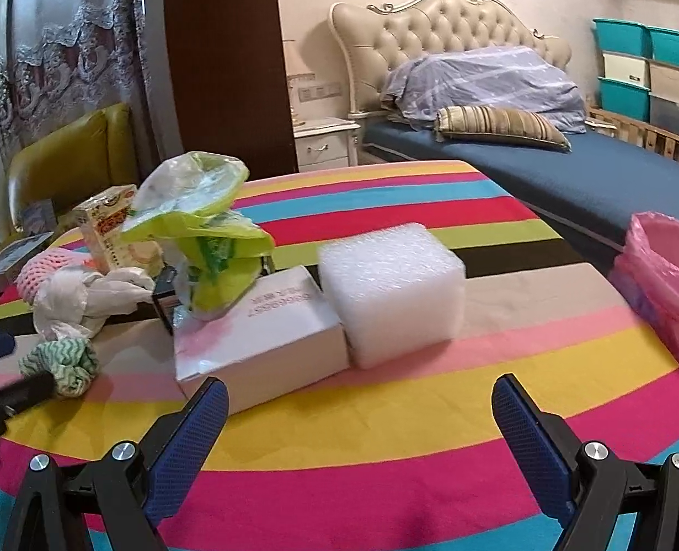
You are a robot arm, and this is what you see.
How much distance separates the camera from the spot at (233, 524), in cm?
11.4 cm
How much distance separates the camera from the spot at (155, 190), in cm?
18.0 cm
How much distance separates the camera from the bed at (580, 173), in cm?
85.6 cm
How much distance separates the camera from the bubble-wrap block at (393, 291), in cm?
16.0 cm
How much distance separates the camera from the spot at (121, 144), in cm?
133.0 cm
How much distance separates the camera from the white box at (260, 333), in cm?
16.4 cm
